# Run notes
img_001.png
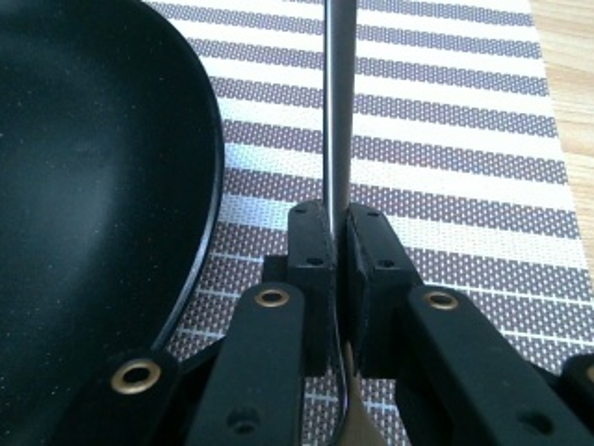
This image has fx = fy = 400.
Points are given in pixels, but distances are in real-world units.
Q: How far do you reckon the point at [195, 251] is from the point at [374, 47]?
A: 13.1 cm.
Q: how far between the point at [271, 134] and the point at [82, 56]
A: 7.8 cm.
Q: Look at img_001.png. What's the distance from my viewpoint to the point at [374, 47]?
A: 18.0 cm.
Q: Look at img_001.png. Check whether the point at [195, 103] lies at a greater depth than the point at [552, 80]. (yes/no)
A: No.
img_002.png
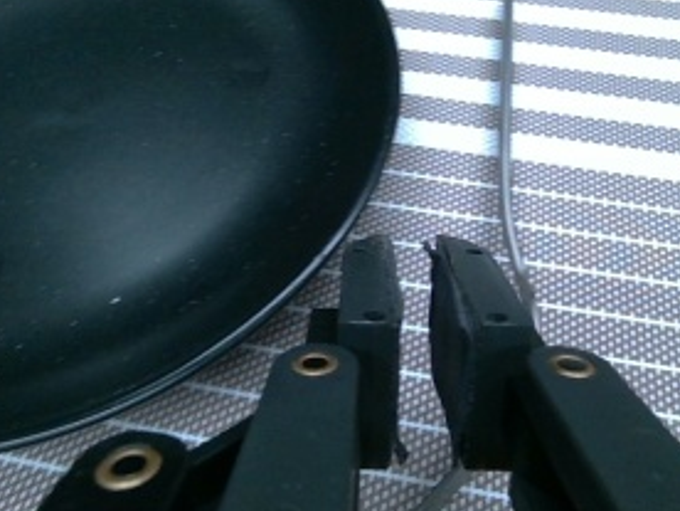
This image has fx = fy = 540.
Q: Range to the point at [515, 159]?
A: 16.9 cm.
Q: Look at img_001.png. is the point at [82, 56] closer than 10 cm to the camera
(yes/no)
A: No.
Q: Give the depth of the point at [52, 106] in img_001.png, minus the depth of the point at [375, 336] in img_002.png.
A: 7.0 cm.
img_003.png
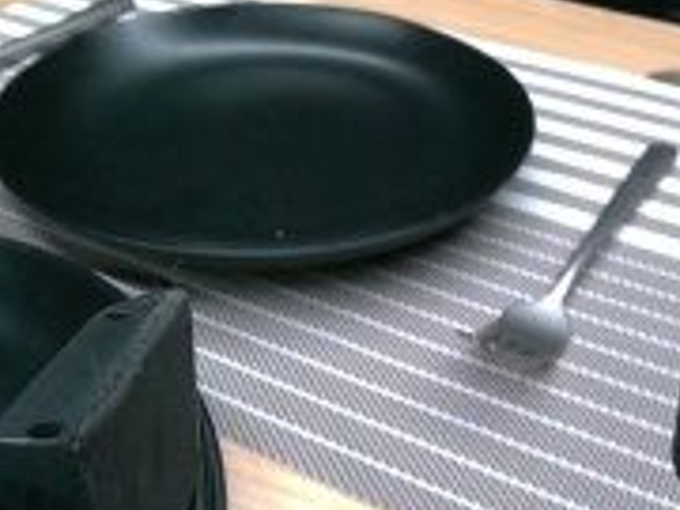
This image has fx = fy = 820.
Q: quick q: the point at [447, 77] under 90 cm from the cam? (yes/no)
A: Yes.
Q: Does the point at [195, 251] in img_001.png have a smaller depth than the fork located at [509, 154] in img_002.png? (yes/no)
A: Yes.
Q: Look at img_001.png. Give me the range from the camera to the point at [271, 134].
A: 15.5 cm.
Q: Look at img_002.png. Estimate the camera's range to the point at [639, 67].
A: 18.7 cm.
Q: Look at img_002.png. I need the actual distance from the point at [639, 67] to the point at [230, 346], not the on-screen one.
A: 17.3 cm.
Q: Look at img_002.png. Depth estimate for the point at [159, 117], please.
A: 17.4 cm.
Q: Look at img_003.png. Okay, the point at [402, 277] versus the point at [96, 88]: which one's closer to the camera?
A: The point at [402, 277].
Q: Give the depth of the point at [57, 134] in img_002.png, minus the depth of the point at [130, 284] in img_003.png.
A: -10.7 cm.
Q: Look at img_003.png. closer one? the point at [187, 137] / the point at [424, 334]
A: The point at [424, 334].
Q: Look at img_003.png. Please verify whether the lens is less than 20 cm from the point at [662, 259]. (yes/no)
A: No.
